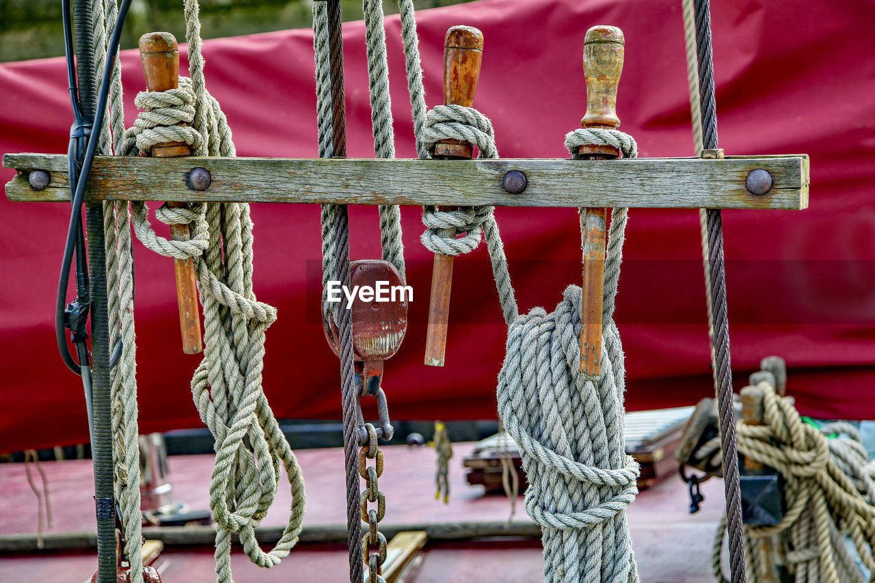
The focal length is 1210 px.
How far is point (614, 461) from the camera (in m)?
1.40
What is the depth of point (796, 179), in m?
1.28
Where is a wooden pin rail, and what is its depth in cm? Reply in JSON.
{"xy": [426, 178], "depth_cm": 135.0}
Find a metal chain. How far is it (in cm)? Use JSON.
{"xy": [372, 514], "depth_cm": 143.9}
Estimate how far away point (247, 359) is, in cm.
147.0
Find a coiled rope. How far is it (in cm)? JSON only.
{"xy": [574, 419], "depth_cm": 139.1}
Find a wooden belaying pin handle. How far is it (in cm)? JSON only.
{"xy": [596, 220], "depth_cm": 133.6}
